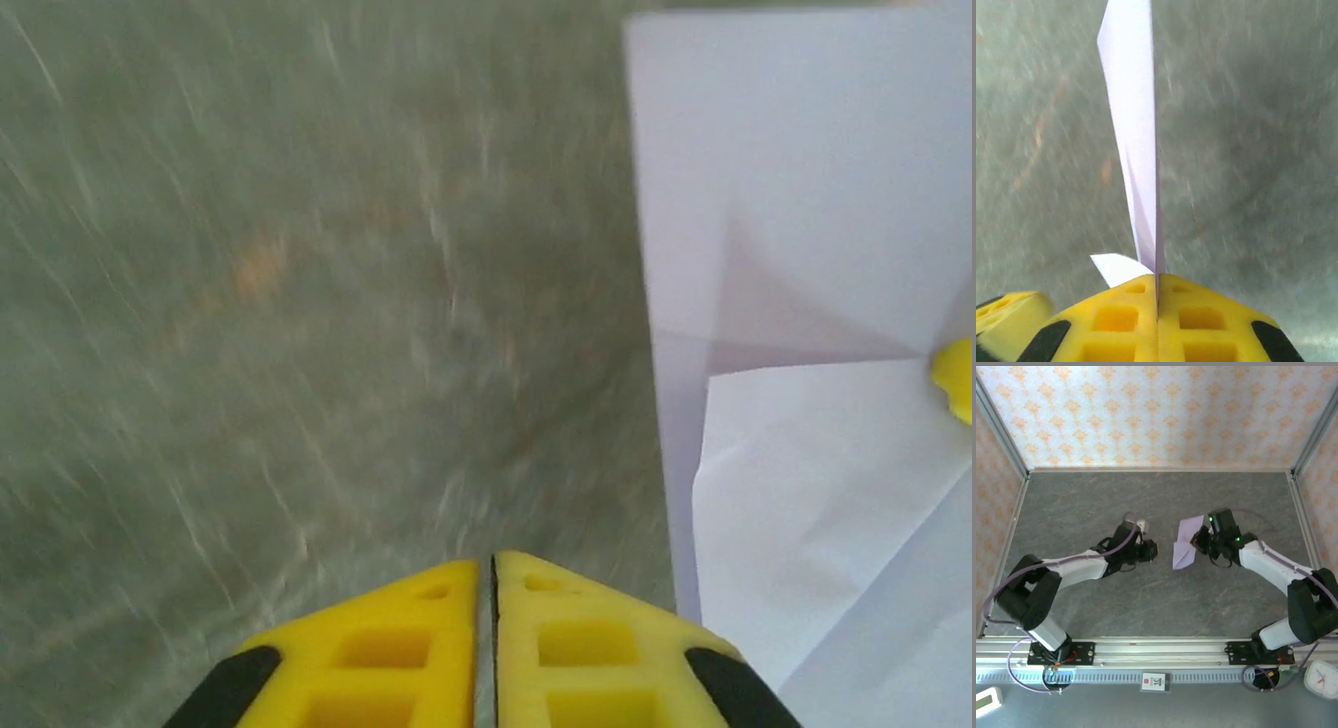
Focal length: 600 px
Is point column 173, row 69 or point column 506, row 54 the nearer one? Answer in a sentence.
Of point column 173, row 69 and point column 506, row 54, nearest the camera position is point column 173, row 69.
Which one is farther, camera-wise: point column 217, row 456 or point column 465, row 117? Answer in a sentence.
Between point column 217, row 456 and point column 465, row 117, the greater distance from the camera belongs to point column 465, row 117.
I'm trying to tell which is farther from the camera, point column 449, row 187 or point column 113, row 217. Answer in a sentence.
Of point column 449, row 187 and point column 113, row 217, the camera is farther from point column 449, row 187.
